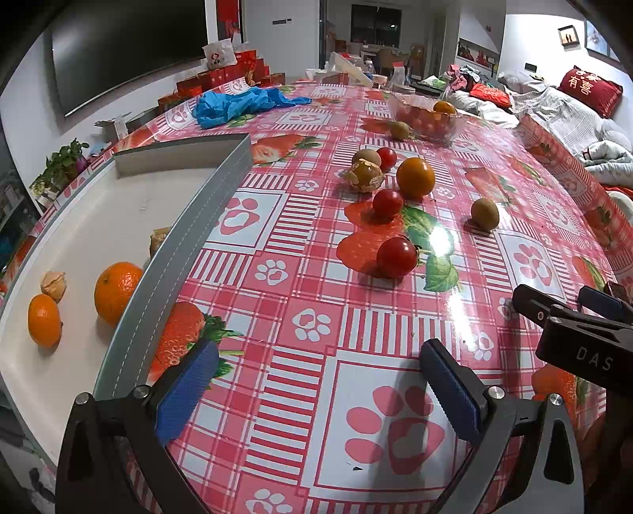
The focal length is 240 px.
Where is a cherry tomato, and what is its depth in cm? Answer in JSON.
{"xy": [396, 259], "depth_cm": 12.8}
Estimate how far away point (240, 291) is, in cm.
13.4
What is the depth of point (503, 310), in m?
0.125
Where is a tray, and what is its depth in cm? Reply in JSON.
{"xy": [143, 189], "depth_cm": 20.1}
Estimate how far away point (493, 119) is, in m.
1.092
